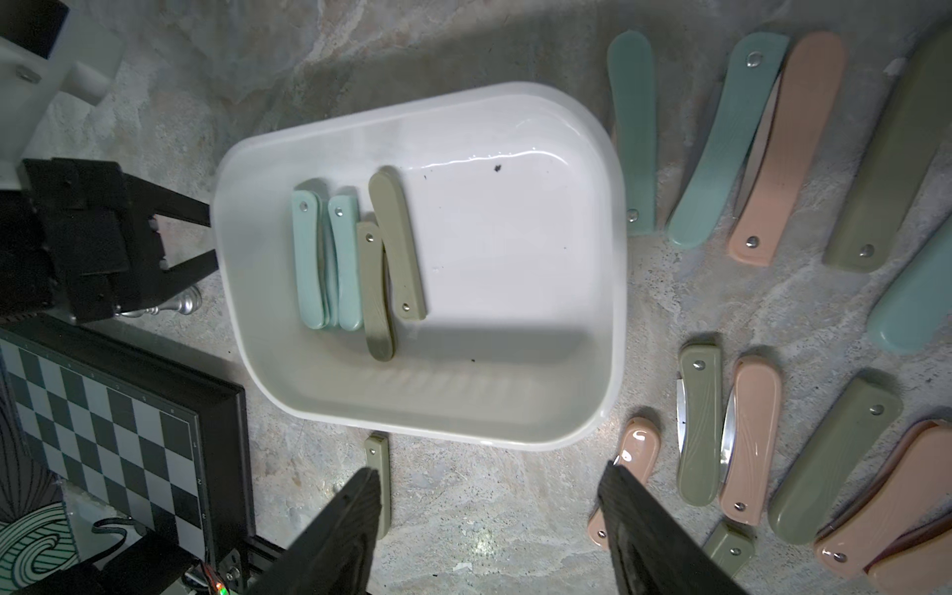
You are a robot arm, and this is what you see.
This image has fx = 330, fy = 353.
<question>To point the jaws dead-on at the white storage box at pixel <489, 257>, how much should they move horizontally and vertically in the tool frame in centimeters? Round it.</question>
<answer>Move the gripper 0cm right and 1cm up.</answer>
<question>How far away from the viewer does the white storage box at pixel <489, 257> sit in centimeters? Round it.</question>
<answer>About 22cm from the camera.</answer>
